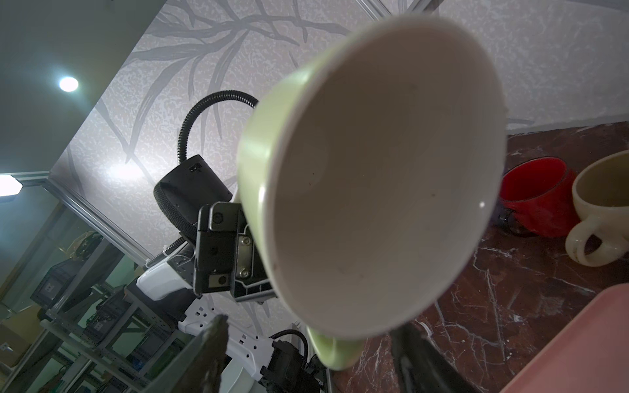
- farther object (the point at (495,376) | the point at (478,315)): the point at (478,315)
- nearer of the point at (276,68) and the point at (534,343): the point at (534,343)
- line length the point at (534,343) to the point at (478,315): 72 millimeters
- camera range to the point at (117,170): 711 millimeters
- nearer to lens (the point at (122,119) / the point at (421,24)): the point at (421,24)
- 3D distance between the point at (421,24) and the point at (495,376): 410 millimeters
